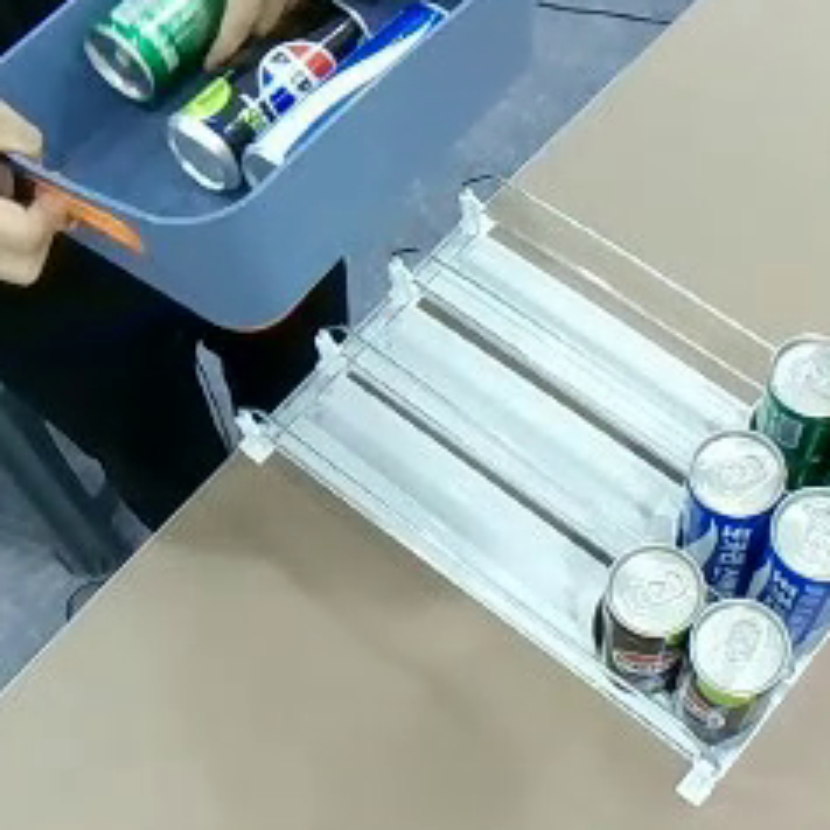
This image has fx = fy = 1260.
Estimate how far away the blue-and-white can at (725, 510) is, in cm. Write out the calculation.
Real size ≈ 4.4 cm
Opposite edges: (687, 497), (766, 525)
Apparent size = √((766 - 687)² + (525 - 497)²) = 84 px
Distance = focal length · real size / apparent size = 1260 · 4.4 / 84 = 66.0 cm
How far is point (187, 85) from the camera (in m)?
0.66
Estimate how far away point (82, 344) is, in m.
0.98
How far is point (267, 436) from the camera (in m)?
0.83
